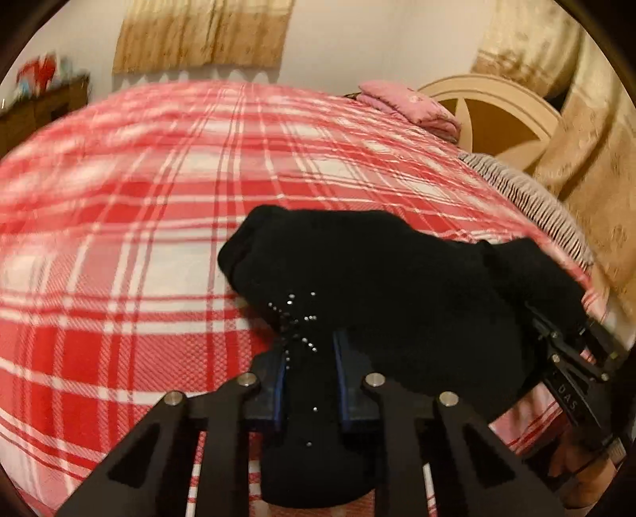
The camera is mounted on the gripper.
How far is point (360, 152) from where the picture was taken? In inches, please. Measured from the camera, point (360, 152) is 15.3 inches away.
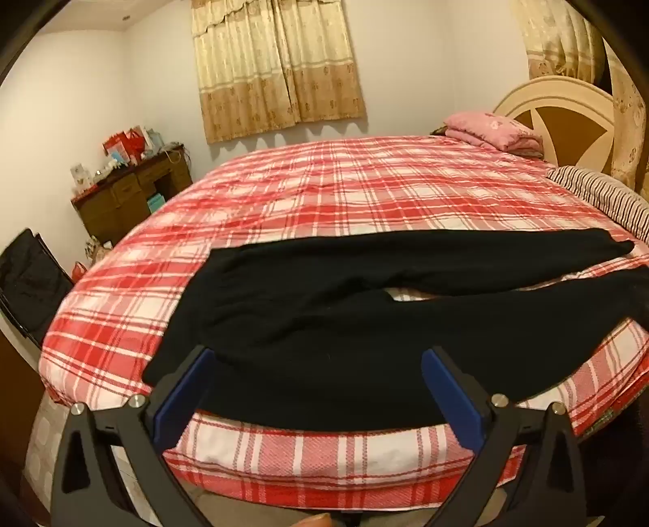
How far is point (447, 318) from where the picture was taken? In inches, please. Measured from the camera, point (447, 318) is 9.2 inches away.
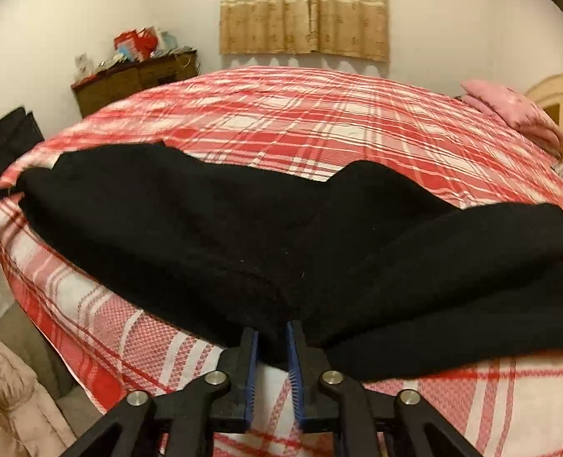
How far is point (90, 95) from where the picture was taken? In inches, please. Measured from the camera, point (90, 95) is 57.7 inches away.
